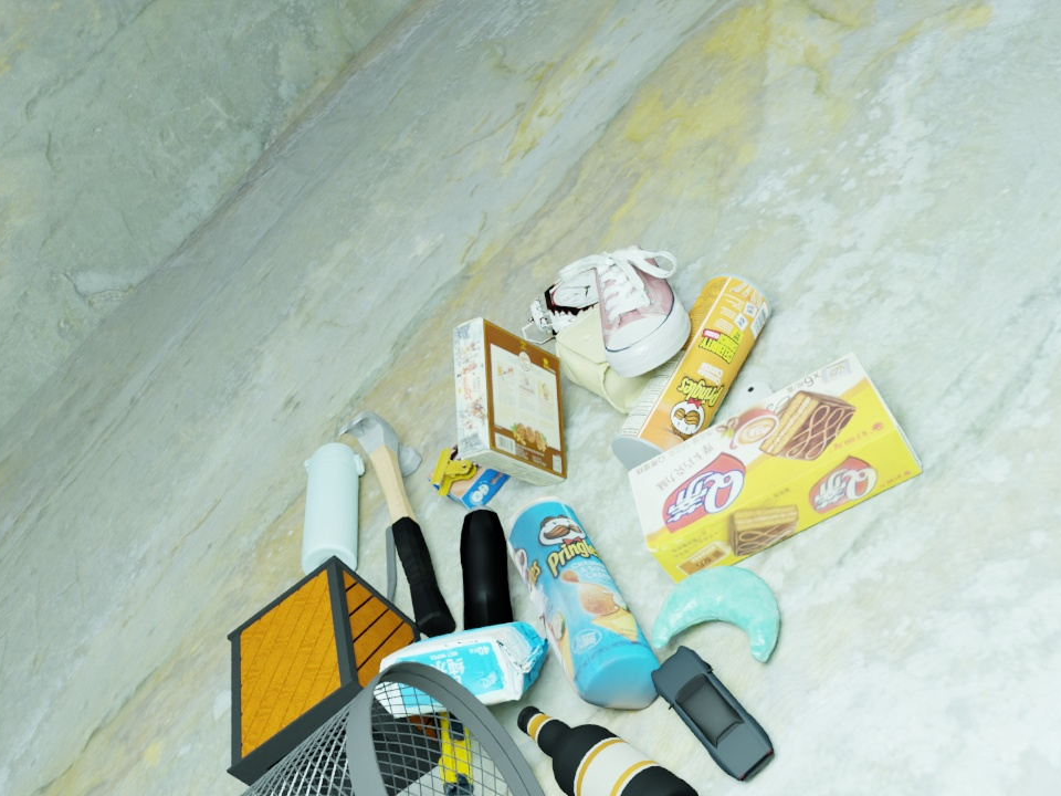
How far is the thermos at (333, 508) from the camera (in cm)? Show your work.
Opposite edges: (326, 443), (321, 565)
Real size parallel to the image plane ≈ 15.3 cm
Size in the image = sqrt((326 - 321)^2 + (565 - 443)^2) = 122 px
Focal length ≈ 1010 px
Distance = focal length * real size / size in the image = 1010 * 15.3 / 122 = 126.7 cm
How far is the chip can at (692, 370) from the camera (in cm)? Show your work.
Opposite edges: (743, 279), (631, 469)
Real size parallel to the image plane ≈ 22.1 cm
Size in the image = sqrt((743 - 631)^2 + (469 - 279)^2) = 221 px
Distance = focal length * real size / size in the image = 1010 * 22.1 / 221 = 101.0 cm
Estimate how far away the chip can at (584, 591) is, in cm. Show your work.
Opposite edges: (531, 503), (640, 709)
Real size parallel to the image plane ≈ 20.8 cm
Size in the image = sqrt((640 - 531)^2 + (709 - 503)^2) = 233 px
Distance = focal length * real size / size in the image = 1010 * 20.8 / 233 = 90.2 cm
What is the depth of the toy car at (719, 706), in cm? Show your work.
Opposite edges: (666, 659), (760, 769)
Real size parallel to the image plane ≈ 10.8 cm
Size in the image = sqrt((760 - 666)^2 + (769 - 659)^2) = 145 px
Distance = focal length * real size / size in the image = 1010 * 10.8 / 145 = 75.2 cm
